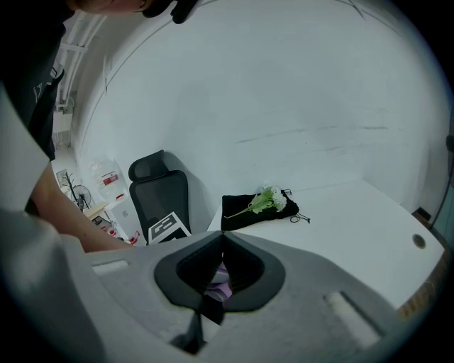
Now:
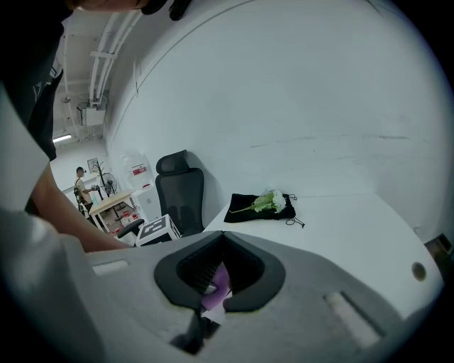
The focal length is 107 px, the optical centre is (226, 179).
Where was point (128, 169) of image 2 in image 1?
[98, 179]
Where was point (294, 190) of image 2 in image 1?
[288, 184]
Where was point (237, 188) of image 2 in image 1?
[226, 189]
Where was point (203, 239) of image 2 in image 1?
on the gripper
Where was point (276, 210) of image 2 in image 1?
[277, 209]
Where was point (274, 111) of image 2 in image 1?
[265, 103]
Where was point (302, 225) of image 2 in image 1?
[308, 220]
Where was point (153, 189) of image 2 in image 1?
[128, 200]
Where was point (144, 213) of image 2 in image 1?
[121, 228]
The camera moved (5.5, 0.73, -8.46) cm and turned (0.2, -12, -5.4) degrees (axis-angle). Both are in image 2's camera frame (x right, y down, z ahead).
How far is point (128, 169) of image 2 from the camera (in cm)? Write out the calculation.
Same point in image 1: (98, 179)
Lens distortion: too large to triangulate
Depth ≈ 106.3 cm
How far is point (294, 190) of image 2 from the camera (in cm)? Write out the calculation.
Same point in image 1: (288, 184)
Lens distortion: too large to triangulate
Depth ≈ 53.3 cm
